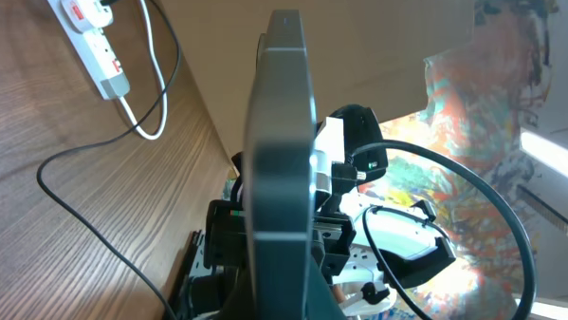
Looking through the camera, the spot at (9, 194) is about 30.8 centimetres away.
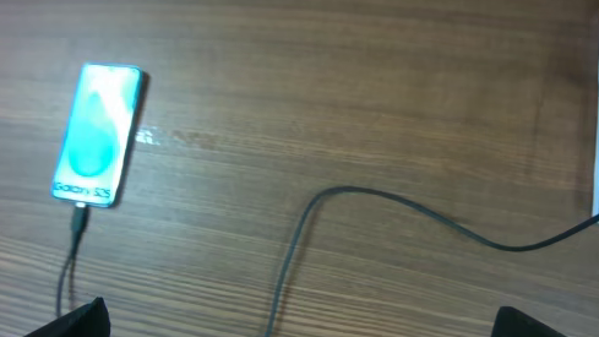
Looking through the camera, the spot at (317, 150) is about 37.2 centimetres away.
